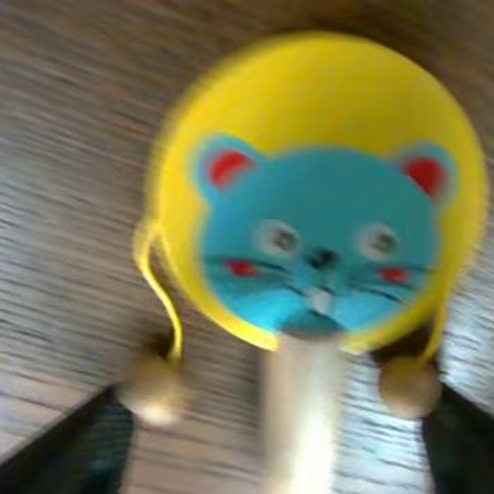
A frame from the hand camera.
### Side offset from my fingertips to the yellow disc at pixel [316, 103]? Answer in millimetres. A rough figure will do. Just the number. Positive means right.
+6

### Is moving up or moving down in the wrist cam view what aims the gripper at the yellow disc?
up

